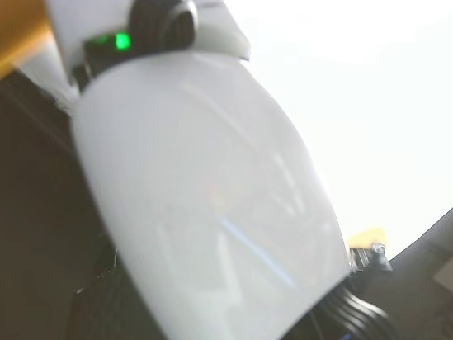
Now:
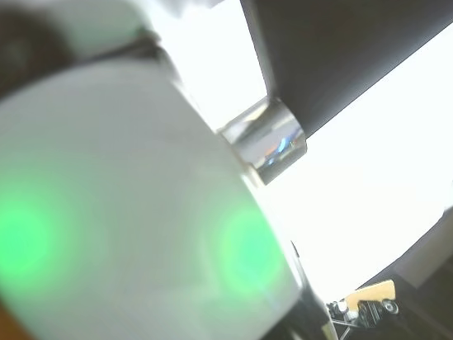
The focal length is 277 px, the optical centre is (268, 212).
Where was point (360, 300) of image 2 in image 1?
[350, 247]
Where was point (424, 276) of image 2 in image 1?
out of view
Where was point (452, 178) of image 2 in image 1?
out of view
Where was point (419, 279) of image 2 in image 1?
out of view
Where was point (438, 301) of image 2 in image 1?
out of view
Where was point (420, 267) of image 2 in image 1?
out of view
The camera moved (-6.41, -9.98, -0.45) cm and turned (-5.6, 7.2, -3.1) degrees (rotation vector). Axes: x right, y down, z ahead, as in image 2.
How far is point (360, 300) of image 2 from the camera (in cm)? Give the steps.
Same point in image 1: (350, 247)
Lens distortion: small
Without the rotation = (350, 247) rotated by (5.6, -7.2, 3.1) degrees = (312, 222)
Disparity in y = 222 - 300 = -78 px
Pixels from centre = 222 - 212 = 10 px
Depth = (focal length · move down - pixels from centre · move ahead) / disparity = (277 · (-9.98) - 10 · (-0.45)) / (-78) = (-2764.46 - (-4.5)) / (-78) = -2759.96 / (-78) = 35.4 cm
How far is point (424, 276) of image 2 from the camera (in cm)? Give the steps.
Same point in image 1: out of view, so can't triangulate
Estimated depth ≈ 181.7 cm
